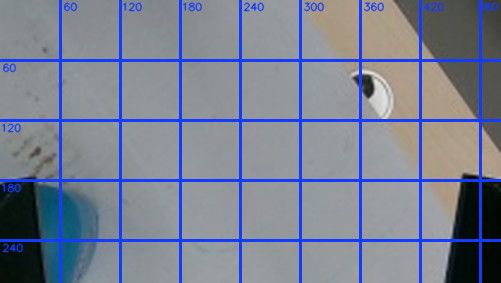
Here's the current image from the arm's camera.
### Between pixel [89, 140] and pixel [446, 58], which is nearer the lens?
Pixel [89, 140]

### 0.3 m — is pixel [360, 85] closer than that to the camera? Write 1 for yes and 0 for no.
0

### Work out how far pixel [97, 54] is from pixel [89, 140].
About 0.074 m

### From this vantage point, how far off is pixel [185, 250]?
About 0.431 m

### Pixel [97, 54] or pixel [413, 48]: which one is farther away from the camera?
Pixel [413, 48]

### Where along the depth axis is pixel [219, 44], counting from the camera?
About 0.464 m

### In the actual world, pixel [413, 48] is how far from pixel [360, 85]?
About 0.067 m

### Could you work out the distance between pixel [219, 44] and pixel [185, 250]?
About 0.182 m

